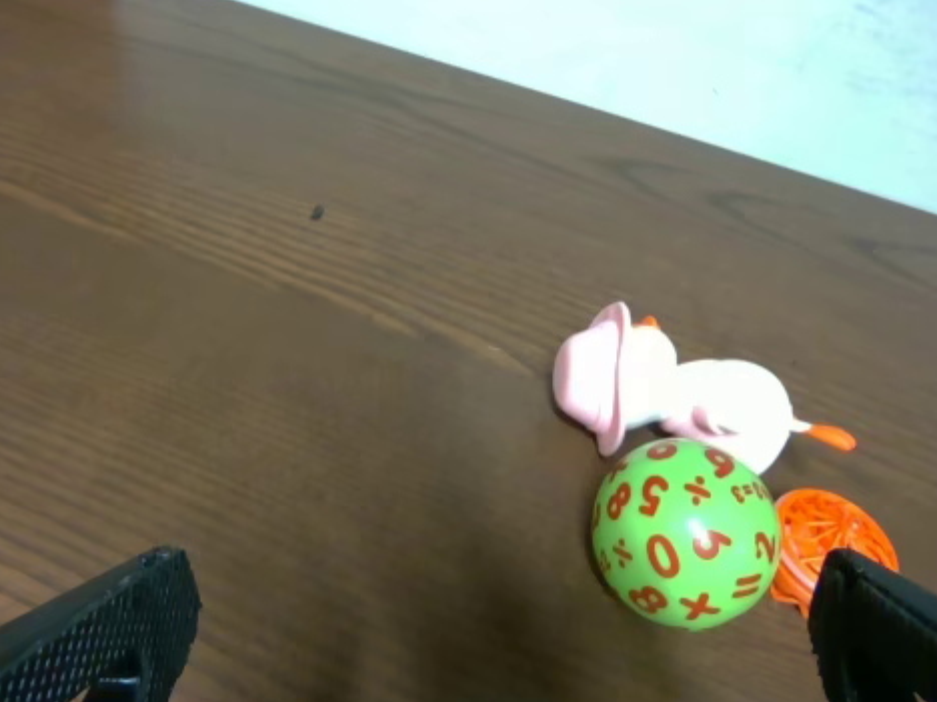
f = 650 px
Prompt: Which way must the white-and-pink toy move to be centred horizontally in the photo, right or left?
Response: left

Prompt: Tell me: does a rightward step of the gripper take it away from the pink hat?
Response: no

